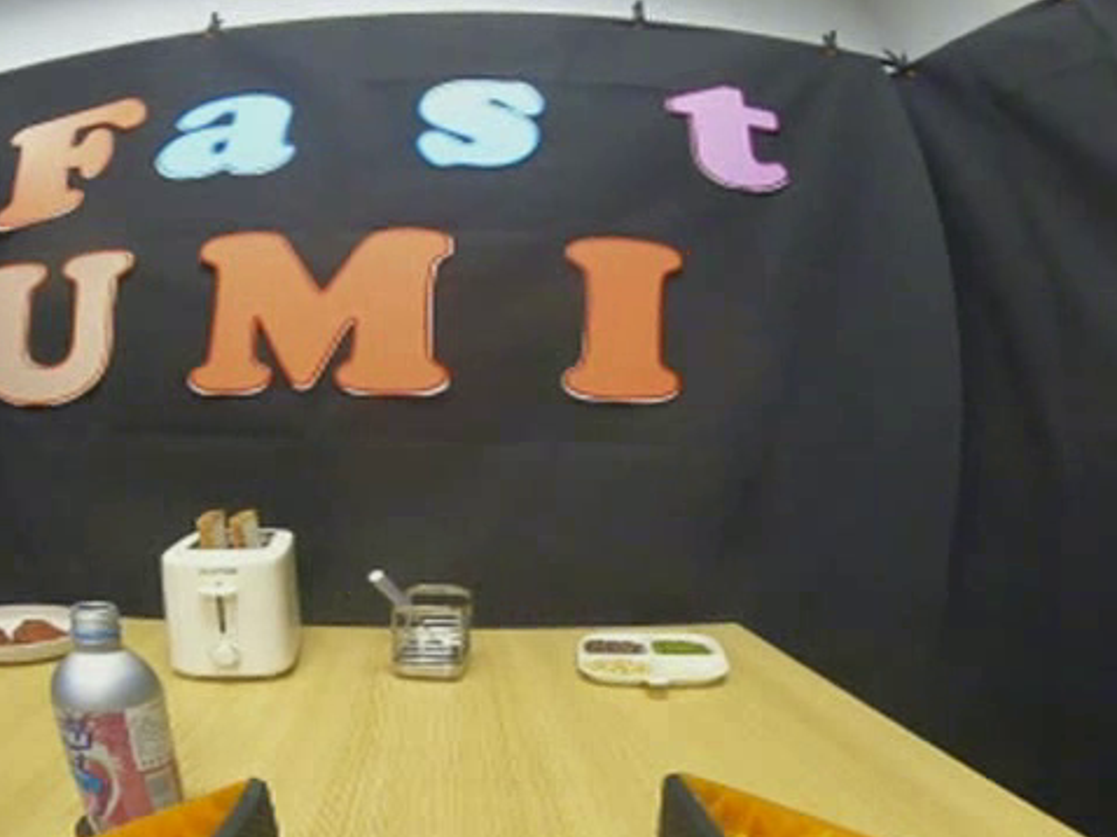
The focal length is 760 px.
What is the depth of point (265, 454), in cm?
98.3
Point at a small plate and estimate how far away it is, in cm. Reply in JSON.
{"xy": [5, 634], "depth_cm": 79.7}
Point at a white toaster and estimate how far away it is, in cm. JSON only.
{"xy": [232, 597], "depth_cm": 73.8}
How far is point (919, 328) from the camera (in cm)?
85.8
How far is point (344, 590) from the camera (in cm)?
100.9
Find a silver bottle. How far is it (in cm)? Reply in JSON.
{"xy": [110, 723], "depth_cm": 34.5}
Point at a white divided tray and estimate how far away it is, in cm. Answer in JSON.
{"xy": [655, 655], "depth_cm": 81.0}
